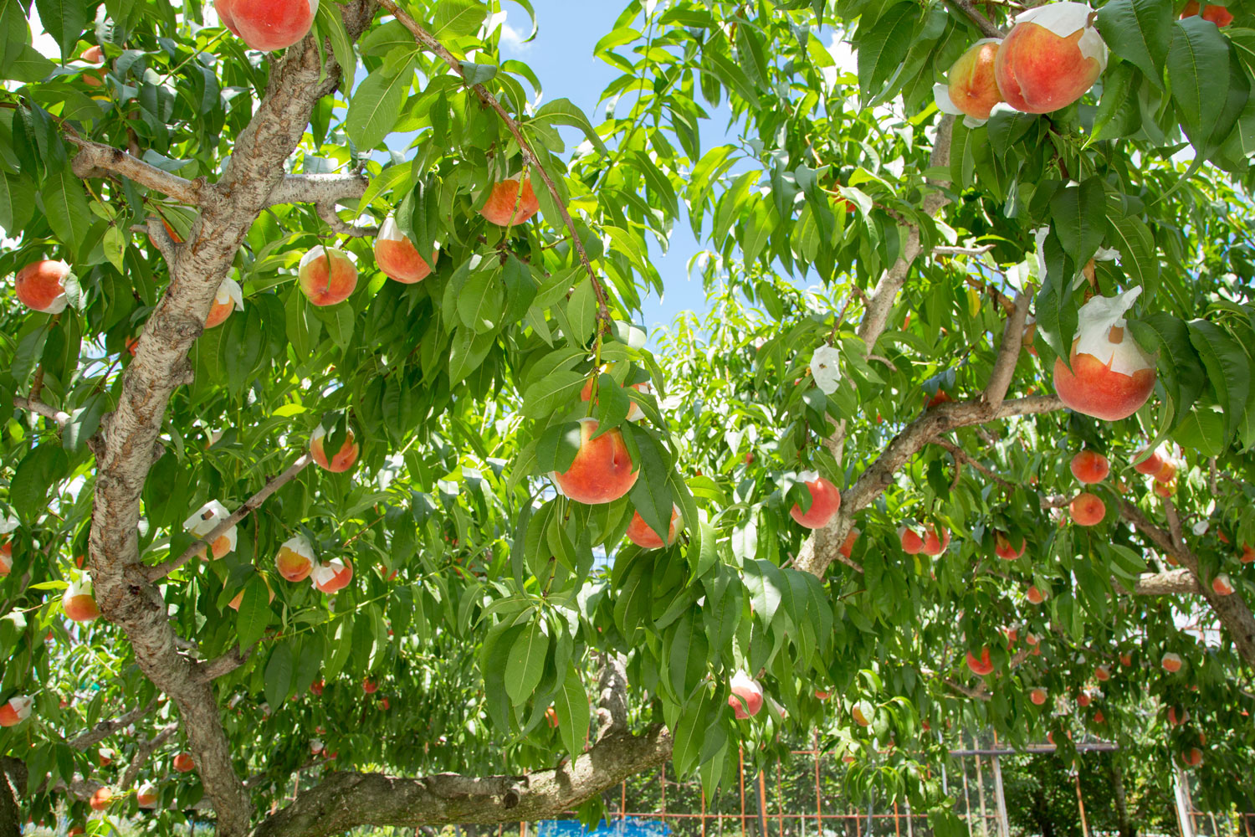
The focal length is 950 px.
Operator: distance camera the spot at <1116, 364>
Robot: 94 centimeters.
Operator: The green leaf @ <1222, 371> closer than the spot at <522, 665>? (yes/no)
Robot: Yes.
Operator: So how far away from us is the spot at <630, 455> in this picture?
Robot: 89 centimeters.
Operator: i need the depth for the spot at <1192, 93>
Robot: 73 centimeters.
